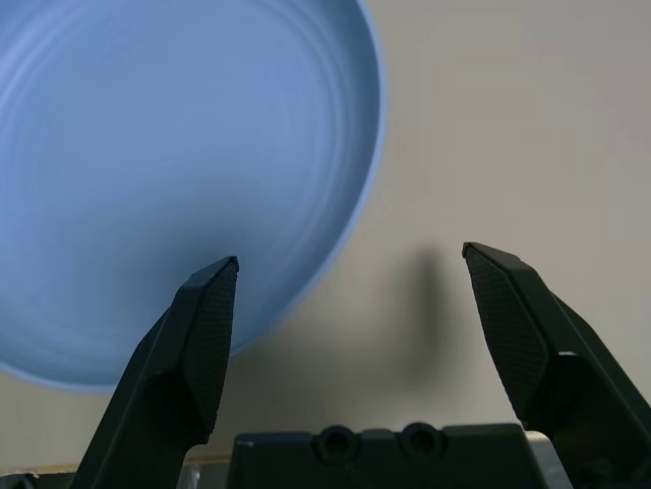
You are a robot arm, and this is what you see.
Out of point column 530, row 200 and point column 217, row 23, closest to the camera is point column 530, row 200.
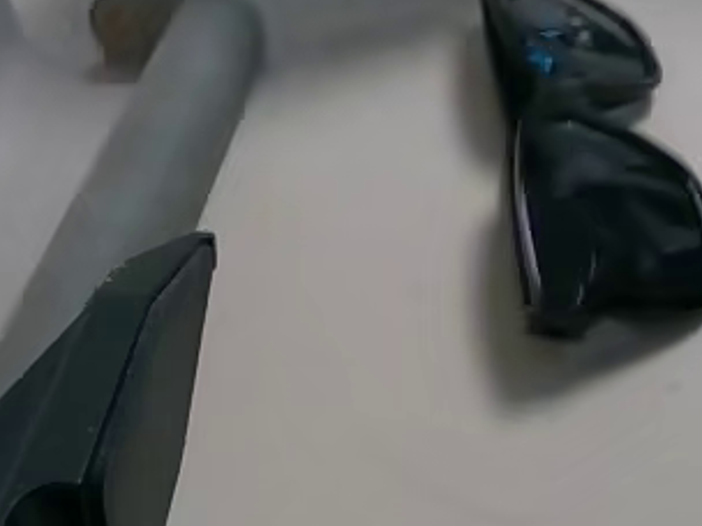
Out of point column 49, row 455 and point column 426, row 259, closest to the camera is point column 49, row 455.
